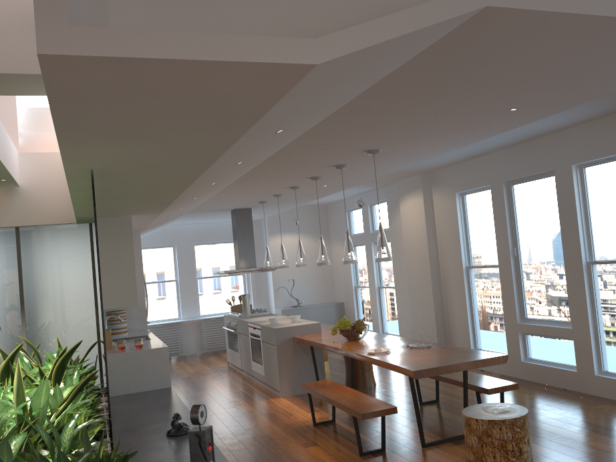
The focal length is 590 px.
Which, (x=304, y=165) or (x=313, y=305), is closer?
(x=304, y=165)

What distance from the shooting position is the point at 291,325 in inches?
285

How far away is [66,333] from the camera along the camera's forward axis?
675 cm

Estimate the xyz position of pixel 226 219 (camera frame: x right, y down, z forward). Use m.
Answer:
(-1.54, -0.22, 11.27)

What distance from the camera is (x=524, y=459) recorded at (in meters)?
4.05

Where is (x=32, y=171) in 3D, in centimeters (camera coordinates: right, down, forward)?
(-309, -67, 668)

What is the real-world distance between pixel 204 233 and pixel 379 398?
20.4 feet

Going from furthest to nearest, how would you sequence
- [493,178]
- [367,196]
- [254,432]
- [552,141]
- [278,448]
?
[367,196]
[493,178]
[552,141]
[254,432]
[278,448]

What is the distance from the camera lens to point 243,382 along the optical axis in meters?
8.24

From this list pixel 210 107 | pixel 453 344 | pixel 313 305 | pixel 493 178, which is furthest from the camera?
pixel 313 305

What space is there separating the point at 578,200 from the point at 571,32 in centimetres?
371

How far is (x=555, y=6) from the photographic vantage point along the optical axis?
2.42 metres

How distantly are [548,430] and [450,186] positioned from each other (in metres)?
3.82

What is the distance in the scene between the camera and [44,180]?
6.71m

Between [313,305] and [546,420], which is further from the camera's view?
[313,305]

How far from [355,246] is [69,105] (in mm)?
9224

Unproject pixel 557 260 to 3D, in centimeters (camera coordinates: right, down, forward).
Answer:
(270, 32, 638)

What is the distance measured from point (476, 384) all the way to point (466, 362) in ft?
2.31

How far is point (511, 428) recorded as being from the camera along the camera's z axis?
4040 mm

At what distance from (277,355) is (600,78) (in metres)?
4.82

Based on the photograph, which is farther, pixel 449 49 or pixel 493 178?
pixel 493 178

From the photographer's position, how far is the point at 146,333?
26.6 feet

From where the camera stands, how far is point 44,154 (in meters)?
6.74
